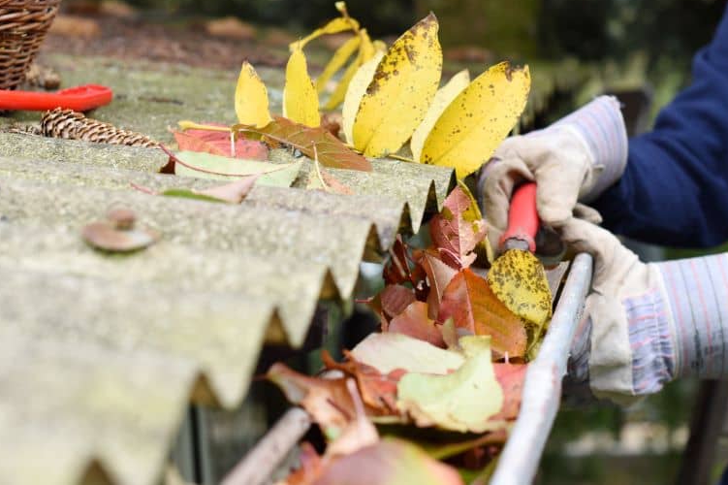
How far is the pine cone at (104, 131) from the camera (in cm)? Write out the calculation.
Edges: (38, 128), (160, 144)
Actual span ≈ 16.2 cm
Apparent span = √((160 − 38)² + (144 − 128)²) = 123 px
Focal length ≈ 970 px
Depth = focal length × actual span ÷ apparent span = 970 × 16.2 ÷ 123 = 127.8 cm
